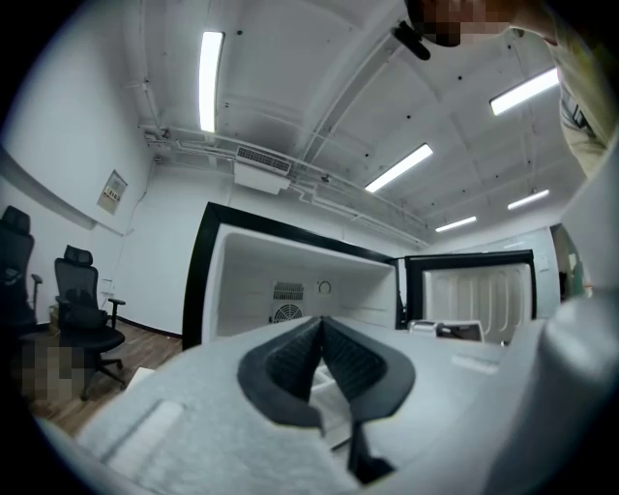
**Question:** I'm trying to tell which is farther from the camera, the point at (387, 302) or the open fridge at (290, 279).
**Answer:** the open fridge at (290, 279)

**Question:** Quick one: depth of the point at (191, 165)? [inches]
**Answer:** 80.6 inches

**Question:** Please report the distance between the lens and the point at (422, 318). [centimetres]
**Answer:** 25.5 centimetres

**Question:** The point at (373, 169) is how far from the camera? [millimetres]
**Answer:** 2648 millimetres

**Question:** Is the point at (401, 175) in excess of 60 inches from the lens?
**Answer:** yes

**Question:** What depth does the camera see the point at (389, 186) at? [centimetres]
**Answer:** 303.7 centimetres

